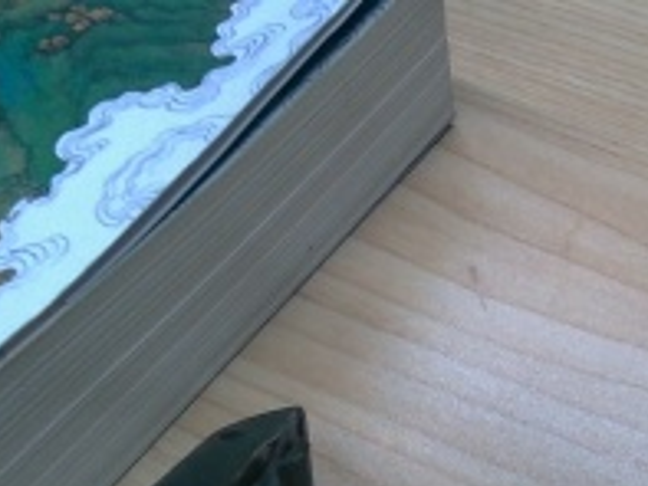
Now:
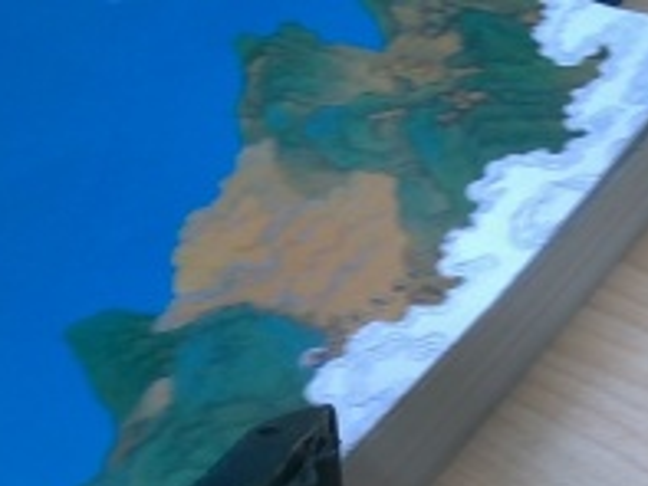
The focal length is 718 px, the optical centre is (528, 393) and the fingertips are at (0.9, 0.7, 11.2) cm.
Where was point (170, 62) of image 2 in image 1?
out of view
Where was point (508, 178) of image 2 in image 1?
[115, 126]
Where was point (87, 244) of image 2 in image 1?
out of view
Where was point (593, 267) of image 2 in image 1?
[285, 247]
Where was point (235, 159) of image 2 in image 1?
out of view
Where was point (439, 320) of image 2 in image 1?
out of view
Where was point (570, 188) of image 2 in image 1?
[193, 137]
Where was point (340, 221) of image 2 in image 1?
out of view
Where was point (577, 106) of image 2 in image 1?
[233, 24]
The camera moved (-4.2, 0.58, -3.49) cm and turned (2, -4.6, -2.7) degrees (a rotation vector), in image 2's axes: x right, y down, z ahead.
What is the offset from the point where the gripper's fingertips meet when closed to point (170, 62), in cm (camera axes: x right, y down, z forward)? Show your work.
Same point in image 1: out of view, so can't triangulate
Depth by eye ≈ 15.8 cm
Right of the camera ≈ -8.0 cm
Down from the camera ≈ -7.4 cm
Offset = (right, down, depth) - fingertips = (-8.0, -7.4, 15.8) - (0.9, 0.7, 11.2) = (-8.9, -8.1, 4.6) cm
Between the fingers? no
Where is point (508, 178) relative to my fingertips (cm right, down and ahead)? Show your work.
Same point in image 1: (115, 126)
Lens distortion: small
Corrected for the turn = (115, 126) rotated by (-2, 4.6, 2.7) degrees = (204, 147)
Disparity in x = 204 - 508 = -304 px
Pixels from centre = 204 - 528 = -324 px
Depth = (focal length × move right - pixels from centre × move ahead) / disparity = (718 × (-4.2) - (-324) × (-3.49)) / (-304) = (-3015.6 - 1130.76) / (-304) = -4146.36 / (-304) = 13.6 cm
Right of the camera = (x - centre x) × depth / focal length = (508 - 528) × 13.6 / 718 = -0.4 cm
Down from the camera = (y - centre y) × depth / focal length = (178 - 393) × 13.6 / 718 = -4.1 cm
Offset = (right, down, depth) - fingertips = (-0.4, -4.1, 13.6) - (0.9, 0.7, 11.2) = (-1.3, -4.8, 2.4) cm
Between the fingers? no
